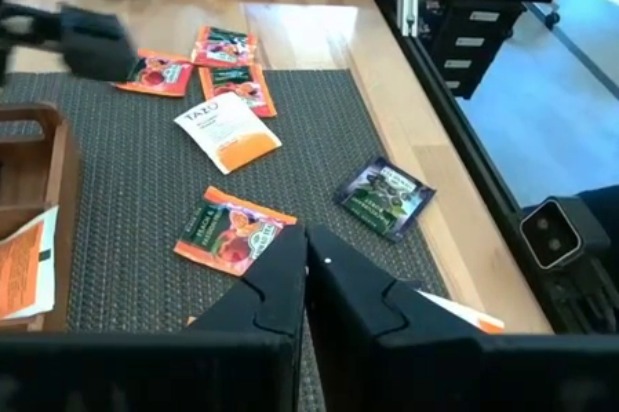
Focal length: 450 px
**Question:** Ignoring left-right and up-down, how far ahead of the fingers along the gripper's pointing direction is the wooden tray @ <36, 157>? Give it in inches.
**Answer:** 9.3 inches more.

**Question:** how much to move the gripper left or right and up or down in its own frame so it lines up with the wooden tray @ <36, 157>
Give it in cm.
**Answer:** Move 19.0 centimeters to the left and 5.6 centimeters down.

